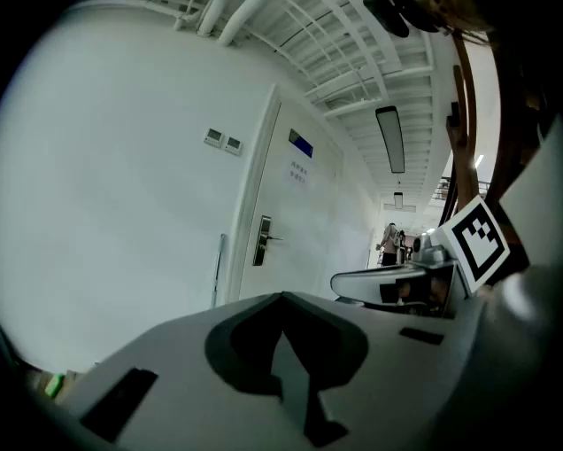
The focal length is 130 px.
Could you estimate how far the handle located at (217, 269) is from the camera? 66.3cm
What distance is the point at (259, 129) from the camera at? 71.3cm
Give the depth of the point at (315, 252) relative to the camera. 132.2cm
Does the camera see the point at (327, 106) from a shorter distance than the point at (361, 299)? No
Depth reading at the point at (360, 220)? 225.2cm
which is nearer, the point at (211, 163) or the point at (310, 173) The point at (211, 163)
